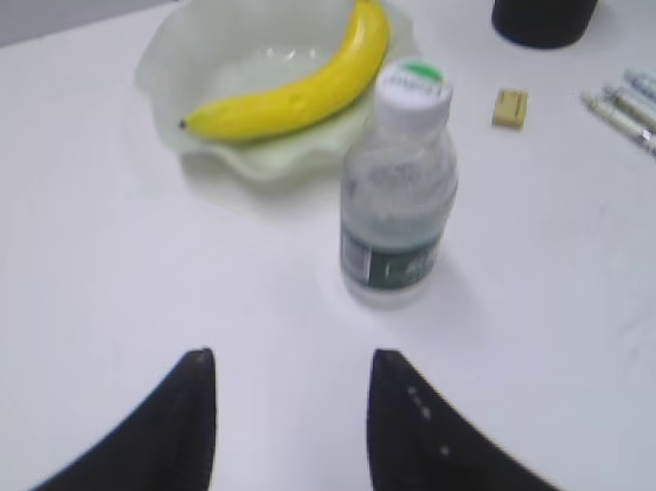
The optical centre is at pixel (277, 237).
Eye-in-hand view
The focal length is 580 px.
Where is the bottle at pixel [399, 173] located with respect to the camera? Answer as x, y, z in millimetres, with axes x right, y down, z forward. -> (56, -29, 266)
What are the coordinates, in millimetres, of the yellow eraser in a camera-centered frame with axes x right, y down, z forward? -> (174, -93, 438)
